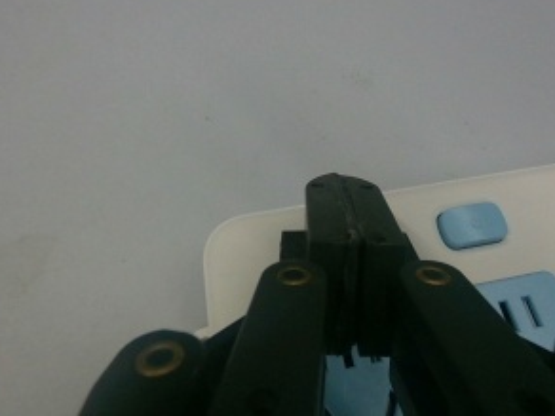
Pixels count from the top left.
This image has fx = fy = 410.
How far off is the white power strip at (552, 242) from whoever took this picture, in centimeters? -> 11.3 centimeters
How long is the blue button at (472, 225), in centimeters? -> 1.9 centimeters
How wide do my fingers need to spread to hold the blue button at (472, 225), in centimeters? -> 1.1 centimeters
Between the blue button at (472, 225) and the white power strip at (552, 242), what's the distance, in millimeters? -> 23 millimeters
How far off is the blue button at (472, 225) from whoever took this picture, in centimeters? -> 11.3 centimeters
